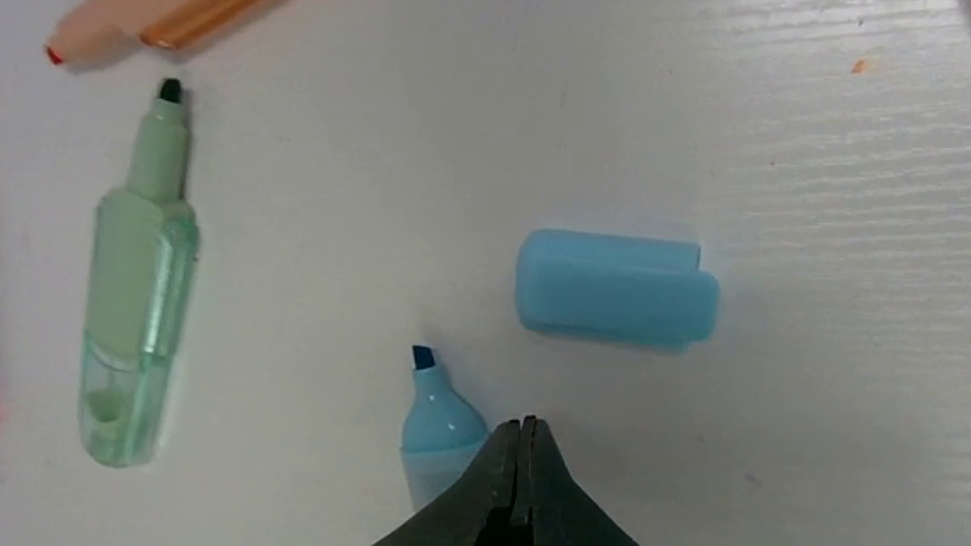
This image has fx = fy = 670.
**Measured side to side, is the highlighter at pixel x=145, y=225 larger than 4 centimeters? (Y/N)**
N.

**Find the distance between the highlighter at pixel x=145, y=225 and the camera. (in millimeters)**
176

